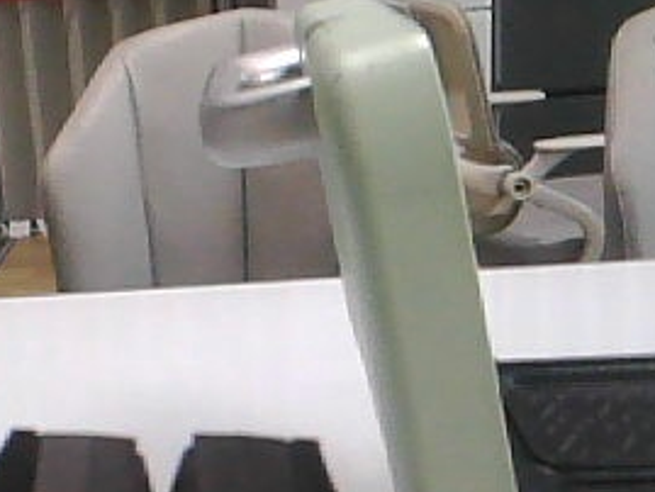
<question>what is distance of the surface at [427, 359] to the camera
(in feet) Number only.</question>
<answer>1.1</answer>
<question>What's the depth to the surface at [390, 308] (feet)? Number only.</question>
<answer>1.1</answer>
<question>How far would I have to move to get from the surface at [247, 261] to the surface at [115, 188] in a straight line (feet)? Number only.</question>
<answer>0.7</answer>
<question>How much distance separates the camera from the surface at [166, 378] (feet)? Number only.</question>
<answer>2.5</answer>
